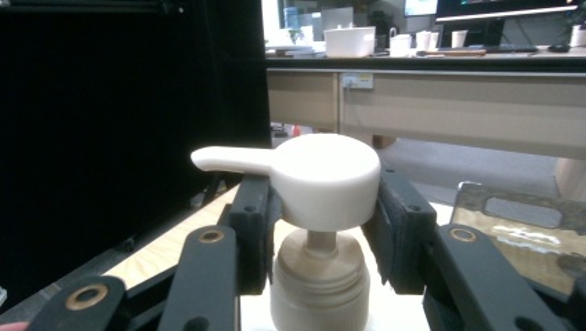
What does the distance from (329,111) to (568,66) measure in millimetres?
1077

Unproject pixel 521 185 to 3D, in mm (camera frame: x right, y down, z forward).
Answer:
(1303, 115, 1695)

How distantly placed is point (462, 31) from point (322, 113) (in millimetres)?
903

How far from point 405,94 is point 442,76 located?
0.179 m

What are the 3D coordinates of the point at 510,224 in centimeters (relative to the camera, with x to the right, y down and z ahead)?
(30.2, 8.2, 41.2)

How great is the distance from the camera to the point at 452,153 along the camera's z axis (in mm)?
2139

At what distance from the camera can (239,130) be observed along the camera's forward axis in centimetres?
154.5

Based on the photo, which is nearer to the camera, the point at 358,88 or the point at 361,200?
the point at 361,200

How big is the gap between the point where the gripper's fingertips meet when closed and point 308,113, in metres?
1.774

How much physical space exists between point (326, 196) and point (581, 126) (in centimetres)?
154.8

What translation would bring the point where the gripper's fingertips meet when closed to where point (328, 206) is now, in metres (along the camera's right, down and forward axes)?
(0.001, 0.004, -0.032)

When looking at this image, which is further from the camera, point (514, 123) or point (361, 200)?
point (514, 123)

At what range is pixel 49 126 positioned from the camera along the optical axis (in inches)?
39.44

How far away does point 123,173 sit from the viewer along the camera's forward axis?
4.070ft

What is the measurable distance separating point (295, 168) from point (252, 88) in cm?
138.2

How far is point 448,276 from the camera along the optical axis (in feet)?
0.202

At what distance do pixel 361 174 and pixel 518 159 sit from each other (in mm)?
2403

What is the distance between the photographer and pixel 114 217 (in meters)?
1.247

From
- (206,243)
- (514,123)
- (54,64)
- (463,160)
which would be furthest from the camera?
(463,160)

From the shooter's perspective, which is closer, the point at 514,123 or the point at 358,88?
the point at 514,123

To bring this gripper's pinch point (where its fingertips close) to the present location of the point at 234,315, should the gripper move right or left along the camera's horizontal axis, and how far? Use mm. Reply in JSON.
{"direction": "left", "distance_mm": 18}

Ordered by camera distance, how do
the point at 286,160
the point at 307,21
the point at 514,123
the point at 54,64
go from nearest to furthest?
1. the point at 286,160
2. the point at 54,64
3. the point at 514,123
4. the point at 307,21

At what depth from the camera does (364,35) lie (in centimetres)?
152.0

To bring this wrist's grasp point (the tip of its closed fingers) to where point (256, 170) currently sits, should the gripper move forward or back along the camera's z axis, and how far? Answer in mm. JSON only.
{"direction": "back", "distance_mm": 19}

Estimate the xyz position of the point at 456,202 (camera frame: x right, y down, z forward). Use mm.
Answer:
(234, 53, 427)

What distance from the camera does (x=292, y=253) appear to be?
101mm

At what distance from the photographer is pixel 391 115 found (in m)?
1.521
